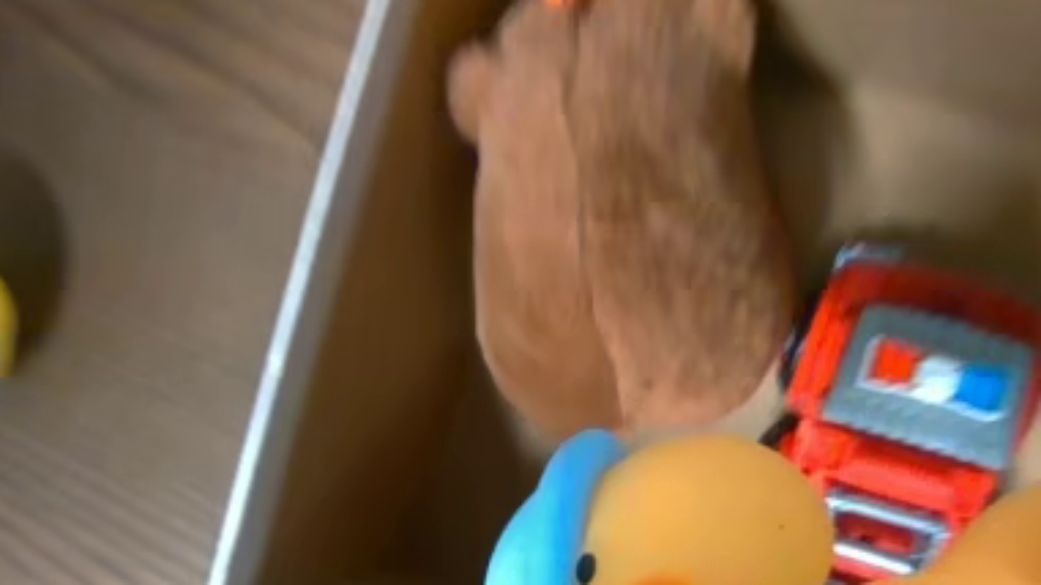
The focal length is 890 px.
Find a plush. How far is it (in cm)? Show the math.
Location: (632, 236)
Endpoints: (474, 215), (764, 180)
Size in pixels = sqrt((764 - 474)^2 + (215 - 180)^2) = 292 px
Physical size: about 6.5 cm
Distance from the camera = focal length * physical size / size in pixels = 890 * 6.5 / 292 = 19.8 cm
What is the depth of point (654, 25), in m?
0.19
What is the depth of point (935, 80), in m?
0.23
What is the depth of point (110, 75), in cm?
30.7
